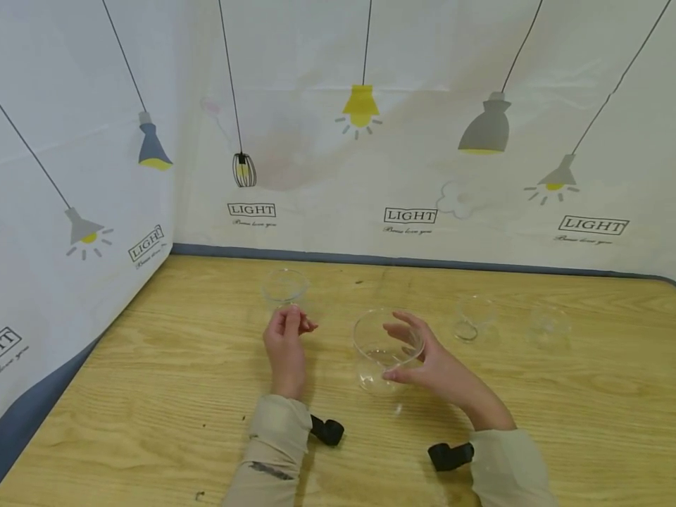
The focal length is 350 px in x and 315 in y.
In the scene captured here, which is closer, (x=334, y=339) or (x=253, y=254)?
(x=334, y=339)

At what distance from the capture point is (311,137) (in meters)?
0.554

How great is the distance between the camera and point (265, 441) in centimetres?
41.2

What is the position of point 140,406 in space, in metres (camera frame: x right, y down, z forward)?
(-0.294, 0.254, 0.498)

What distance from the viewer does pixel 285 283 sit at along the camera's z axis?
1.988 ft

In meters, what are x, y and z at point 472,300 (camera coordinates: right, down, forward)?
(0.203, 0.078, 0.562)

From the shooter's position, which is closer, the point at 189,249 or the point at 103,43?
the point at 103,43

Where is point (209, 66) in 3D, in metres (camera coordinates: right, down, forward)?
(-0.182, -0.297, 0.488)

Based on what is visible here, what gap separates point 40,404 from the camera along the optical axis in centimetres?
49.3

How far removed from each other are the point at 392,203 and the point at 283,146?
21.9cm

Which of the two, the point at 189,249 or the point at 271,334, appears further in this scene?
the point at 189,249

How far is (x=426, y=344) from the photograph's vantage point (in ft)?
1.507

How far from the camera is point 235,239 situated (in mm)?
702

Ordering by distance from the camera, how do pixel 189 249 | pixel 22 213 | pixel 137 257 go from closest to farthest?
pixel 22 213, pixel 137 257, pixel 189 249

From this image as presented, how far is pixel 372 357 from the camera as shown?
1.792 ft

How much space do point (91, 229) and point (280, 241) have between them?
0.328 m

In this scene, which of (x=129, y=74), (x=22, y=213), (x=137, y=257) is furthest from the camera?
(x=137, y=257)

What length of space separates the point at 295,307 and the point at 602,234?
533mm

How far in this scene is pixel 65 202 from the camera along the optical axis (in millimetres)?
470

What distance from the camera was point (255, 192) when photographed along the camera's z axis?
2.067 feet

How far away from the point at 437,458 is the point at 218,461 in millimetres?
275

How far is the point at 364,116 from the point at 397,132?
0.058 metres

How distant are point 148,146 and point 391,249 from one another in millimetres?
474
